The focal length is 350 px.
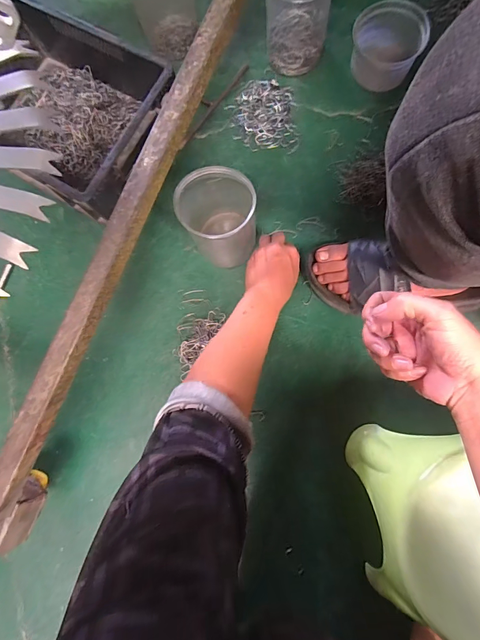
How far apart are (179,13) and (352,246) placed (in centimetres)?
55.6

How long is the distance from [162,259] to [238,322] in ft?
0.839

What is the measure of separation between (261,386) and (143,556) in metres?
0.372

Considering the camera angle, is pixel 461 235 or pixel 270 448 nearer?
pixel 461 235

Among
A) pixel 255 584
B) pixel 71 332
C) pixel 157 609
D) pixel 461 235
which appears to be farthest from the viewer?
pixel 255 584

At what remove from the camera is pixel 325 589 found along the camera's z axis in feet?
1.618

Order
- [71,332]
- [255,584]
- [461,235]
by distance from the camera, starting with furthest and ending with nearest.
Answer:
[255,584] > [71,332] > [461,235]

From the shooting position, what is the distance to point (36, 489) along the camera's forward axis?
46.0 centimetres

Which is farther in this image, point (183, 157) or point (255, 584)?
point (183, 157)

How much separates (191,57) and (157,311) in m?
0.363

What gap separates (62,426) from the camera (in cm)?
56.8

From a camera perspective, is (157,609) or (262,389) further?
(262,389)

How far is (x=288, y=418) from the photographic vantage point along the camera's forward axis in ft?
1.789

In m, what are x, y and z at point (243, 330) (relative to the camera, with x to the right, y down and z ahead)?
(0.004, 0.012, 0.400)

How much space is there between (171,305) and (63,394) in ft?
0.735

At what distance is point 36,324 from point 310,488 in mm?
535

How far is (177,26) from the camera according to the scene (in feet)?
2.114

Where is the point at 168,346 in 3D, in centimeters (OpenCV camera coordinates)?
(-11.5, 4.3, 56.8)

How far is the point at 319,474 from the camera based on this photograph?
1.755ft

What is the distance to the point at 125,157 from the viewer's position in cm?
51.5

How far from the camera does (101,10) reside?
0.679 metres

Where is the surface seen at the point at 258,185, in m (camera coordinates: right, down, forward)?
(0.033, -0.233, 0.608)

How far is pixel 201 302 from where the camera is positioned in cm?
57.4
